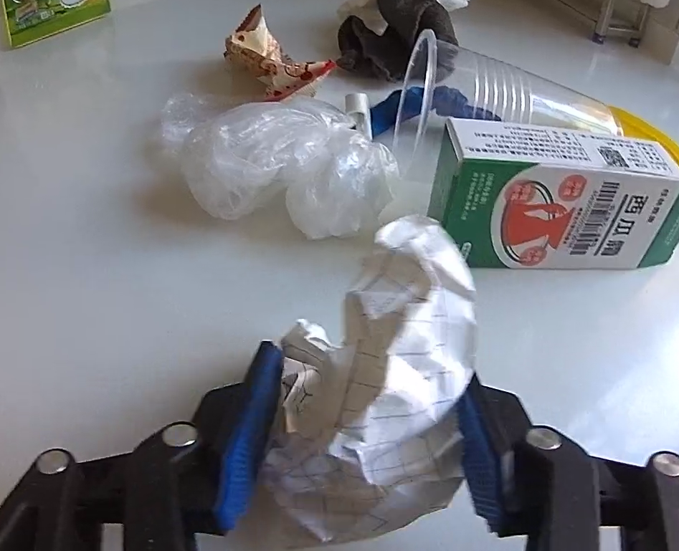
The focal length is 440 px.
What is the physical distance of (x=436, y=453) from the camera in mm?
86

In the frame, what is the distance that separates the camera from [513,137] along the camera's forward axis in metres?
0.14

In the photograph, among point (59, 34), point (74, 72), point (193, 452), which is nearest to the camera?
point (193, 452)

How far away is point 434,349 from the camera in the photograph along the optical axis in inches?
3.38

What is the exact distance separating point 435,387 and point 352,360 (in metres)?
0.02

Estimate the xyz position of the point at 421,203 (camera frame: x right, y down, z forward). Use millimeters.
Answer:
(36, -31, 188)

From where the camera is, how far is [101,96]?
0.25m

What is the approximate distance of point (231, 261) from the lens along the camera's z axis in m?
0.17

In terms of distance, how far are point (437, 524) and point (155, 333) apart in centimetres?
11.1

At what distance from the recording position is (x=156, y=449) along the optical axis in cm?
7.4

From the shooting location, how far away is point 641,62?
0.33 meters

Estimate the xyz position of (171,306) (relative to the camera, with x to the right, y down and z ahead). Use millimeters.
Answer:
(-61, 12, 153)

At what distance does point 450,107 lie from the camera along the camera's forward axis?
0.15 metres

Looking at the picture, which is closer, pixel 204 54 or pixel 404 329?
pixel 404 329

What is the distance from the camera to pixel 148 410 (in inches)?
5.03

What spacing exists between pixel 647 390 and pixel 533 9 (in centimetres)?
44.9

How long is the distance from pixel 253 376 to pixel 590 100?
0.17 m

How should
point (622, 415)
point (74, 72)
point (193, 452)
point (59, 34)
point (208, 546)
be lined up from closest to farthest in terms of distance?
point (193, 452) → point (208, 546) → point (622, 415) → point (74, 72) → point (59, 34)

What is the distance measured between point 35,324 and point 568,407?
0.652ft

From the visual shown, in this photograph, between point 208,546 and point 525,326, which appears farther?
point 525,326

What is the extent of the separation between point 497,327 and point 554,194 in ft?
0.17

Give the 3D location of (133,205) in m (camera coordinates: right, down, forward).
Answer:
(-0.094, -0.030, 0.184)

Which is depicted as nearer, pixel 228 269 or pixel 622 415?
pixel 622 415
